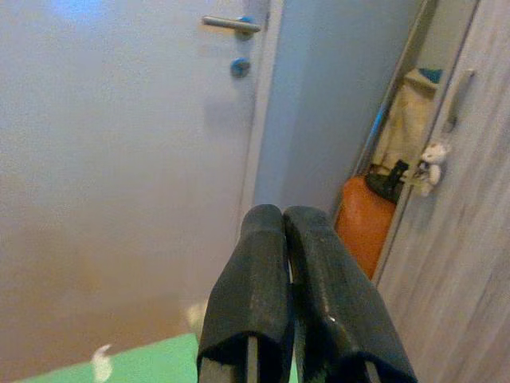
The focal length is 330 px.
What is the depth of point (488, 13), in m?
0.60
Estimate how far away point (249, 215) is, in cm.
10.0
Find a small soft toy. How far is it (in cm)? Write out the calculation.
Pixel: (433, 157)
Edge pixels: (422, 195), (438, 143)
Apparent span = √((438 − 422)² + (195 − 143)²) = 54 px
True span ≈ 11.2 cm
Depth = focal length × true span / apparent span = 330 × 11.2 / 54 = 68.4 cm
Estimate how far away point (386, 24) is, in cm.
91.7
